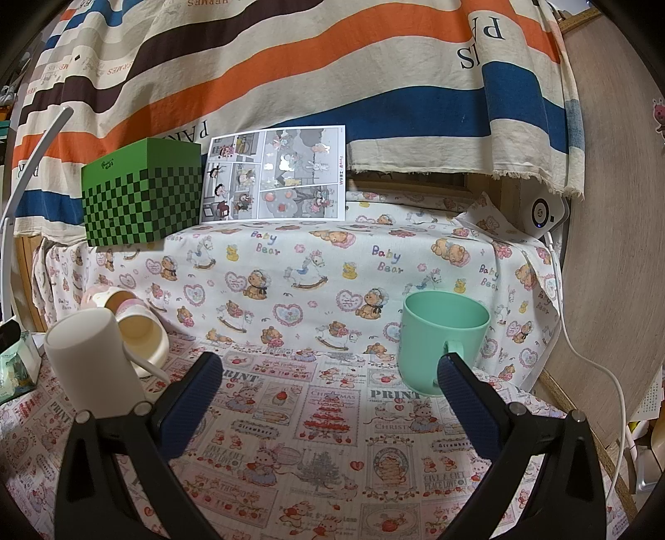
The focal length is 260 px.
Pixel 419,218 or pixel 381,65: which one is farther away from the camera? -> Pixel 419,218
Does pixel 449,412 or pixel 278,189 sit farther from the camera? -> Pixel 278,189
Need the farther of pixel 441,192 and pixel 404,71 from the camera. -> Pixel 441,192
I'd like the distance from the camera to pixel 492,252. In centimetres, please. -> Approximately 24.7 centimeters
